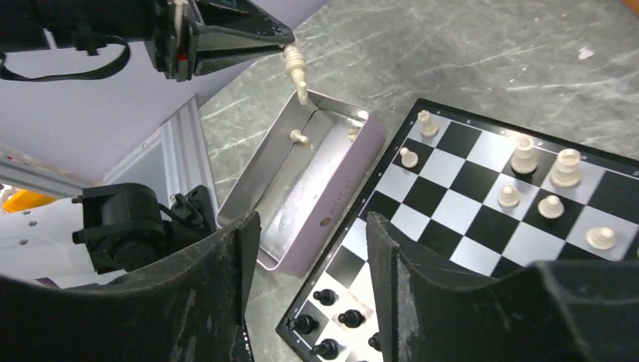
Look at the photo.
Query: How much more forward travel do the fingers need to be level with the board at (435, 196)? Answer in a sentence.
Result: In the pointing direction, the distance still to close between the jaws and the board at (435, 196) is 0.100 m.
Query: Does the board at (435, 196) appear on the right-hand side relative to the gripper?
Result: Yes.
